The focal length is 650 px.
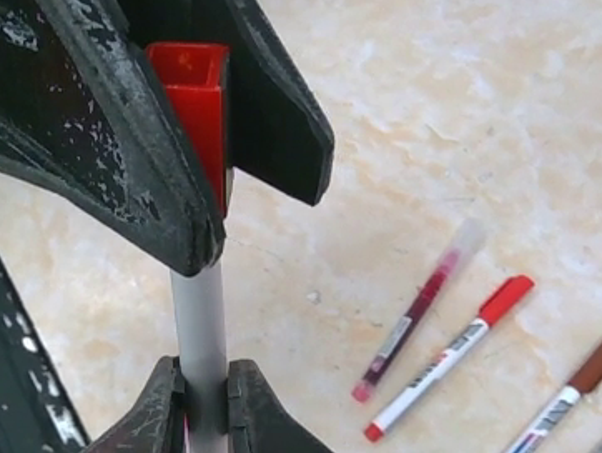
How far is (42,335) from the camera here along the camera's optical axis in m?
0.404

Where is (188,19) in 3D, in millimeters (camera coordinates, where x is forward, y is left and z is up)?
(94, 16, 29)

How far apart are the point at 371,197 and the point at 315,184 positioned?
0.355 meters

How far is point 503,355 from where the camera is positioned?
402 mm

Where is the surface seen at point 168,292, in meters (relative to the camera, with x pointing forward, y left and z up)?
(0.419, 0.087, -0.043)

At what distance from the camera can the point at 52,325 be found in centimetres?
40.8

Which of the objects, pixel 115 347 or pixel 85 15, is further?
pixel 115 347

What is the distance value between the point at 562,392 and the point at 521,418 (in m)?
0.028

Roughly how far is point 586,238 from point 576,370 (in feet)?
0.297

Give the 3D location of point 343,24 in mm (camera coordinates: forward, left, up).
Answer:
(525, -31, 156)

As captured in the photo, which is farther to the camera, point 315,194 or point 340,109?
point 340,109

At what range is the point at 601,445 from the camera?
37.8 cm

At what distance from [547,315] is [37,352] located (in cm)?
32.1

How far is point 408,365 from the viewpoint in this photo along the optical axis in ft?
1.307

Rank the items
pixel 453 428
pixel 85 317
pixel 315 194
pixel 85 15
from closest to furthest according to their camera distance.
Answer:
pixel 85 15 → pixel 315 194 → pixel 453 428 → pixel 85 317

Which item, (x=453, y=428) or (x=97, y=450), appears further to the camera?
(x=453, y=428)

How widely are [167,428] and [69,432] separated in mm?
316

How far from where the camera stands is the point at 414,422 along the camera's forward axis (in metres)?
0.383

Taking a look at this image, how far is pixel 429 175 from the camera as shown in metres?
0.461

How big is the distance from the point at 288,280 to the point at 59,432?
0.562 ft

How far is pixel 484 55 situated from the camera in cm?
51.0

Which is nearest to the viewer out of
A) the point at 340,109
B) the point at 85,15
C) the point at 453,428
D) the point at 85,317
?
the point at 85,15

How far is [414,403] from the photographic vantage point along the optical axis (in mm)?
380
